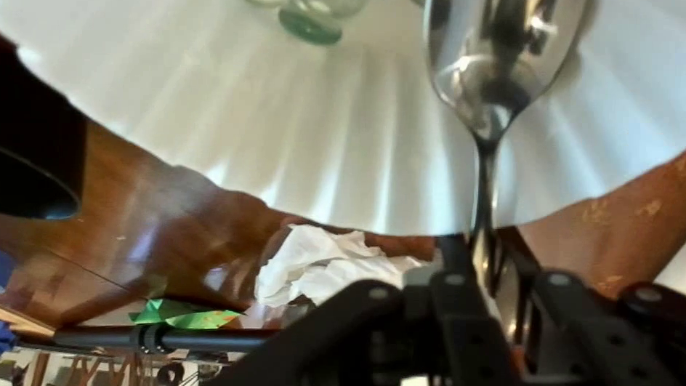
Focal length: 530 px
the surface at column 78, row 9 distance from lens	144 millimeters
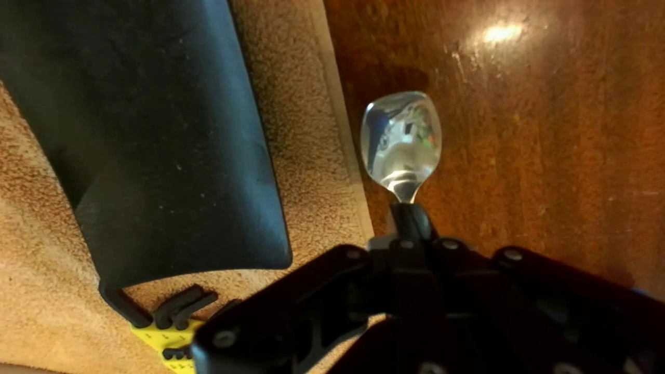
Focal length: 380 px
the surface at column 213, row 207 distance from lens	178 millimeters
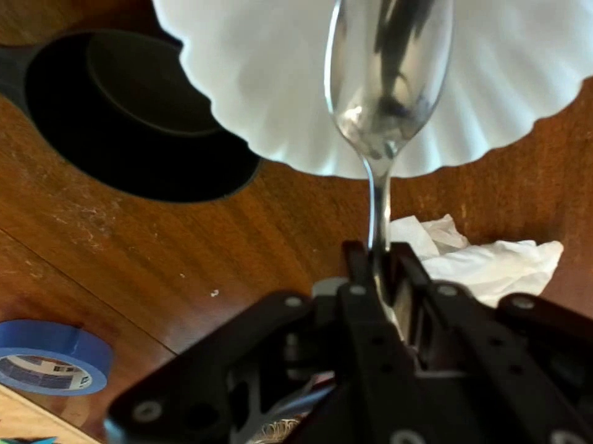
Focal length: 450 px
the surface at column 576, row 291 distance from lens	347 millimeters
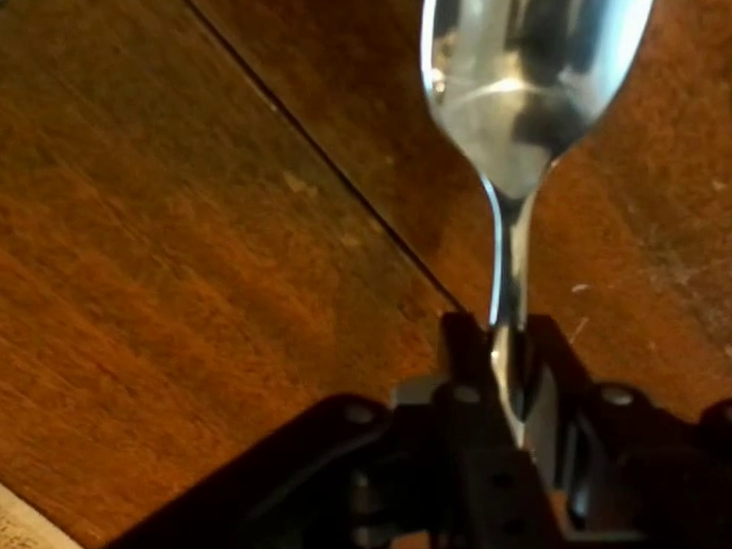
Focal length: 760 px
the surface at column 470, row 42 distance from lens	141 millimeters
